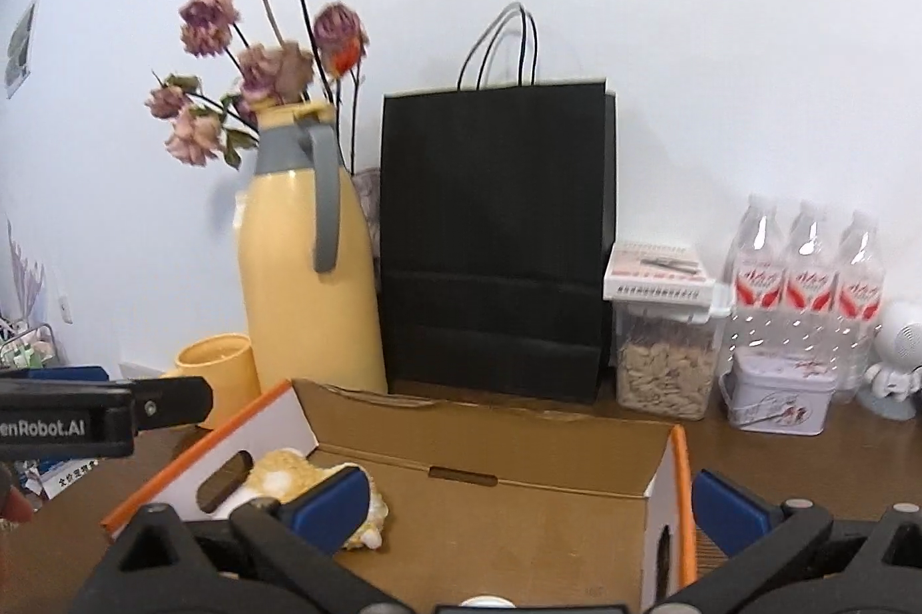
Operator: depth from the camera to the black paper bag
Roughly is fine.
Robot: 0.49 metres
